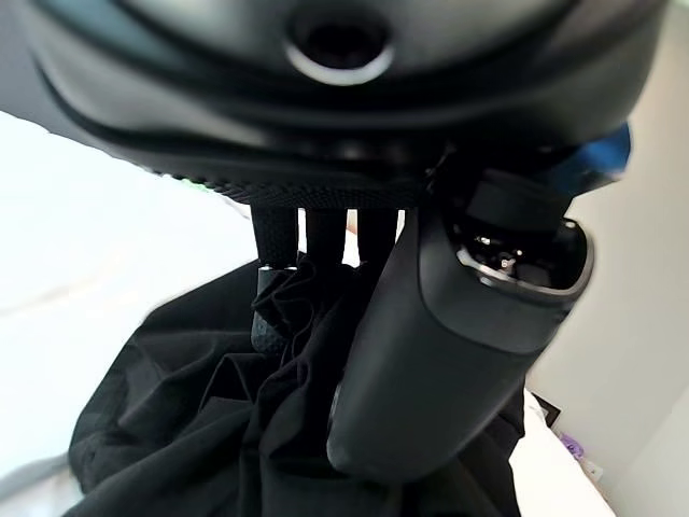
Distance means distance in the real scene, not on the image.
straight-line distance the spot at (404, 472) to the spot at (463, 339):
4.7 centimeters
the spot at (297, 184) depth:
6.9 centimeters
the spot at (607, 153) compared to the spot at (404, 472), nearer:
the spot at (607, 153)
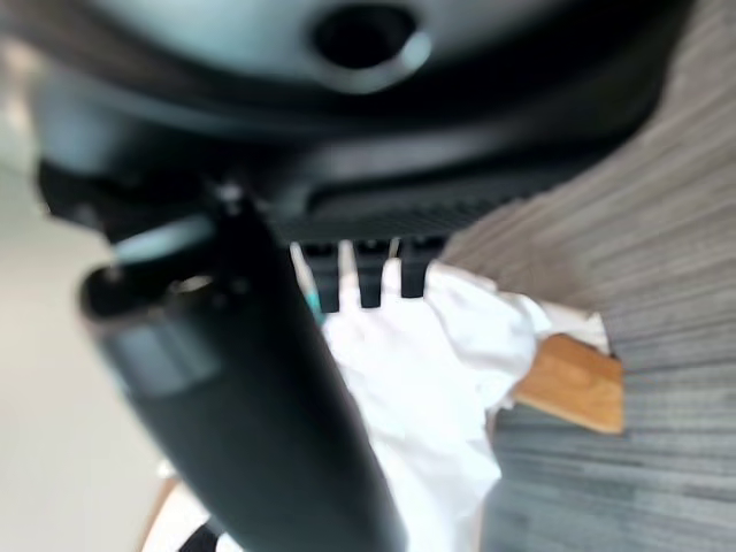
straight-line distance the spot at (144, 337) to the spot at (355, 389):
44.4 centimeters
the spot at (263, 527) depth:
7.3 centimeters
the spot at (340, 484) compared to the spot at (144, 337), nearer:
the spot at (144, 337)
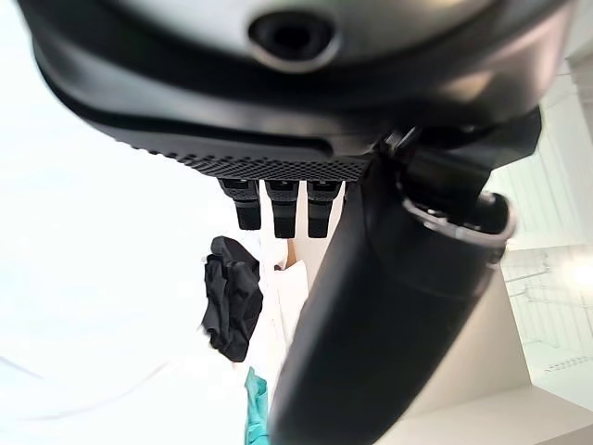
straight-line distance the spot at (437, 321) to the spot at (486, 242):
2.3 centimeters
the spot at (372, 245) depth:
6.8 centimeters
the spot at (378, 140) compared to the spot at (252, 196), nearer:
the spot at (378, 140)
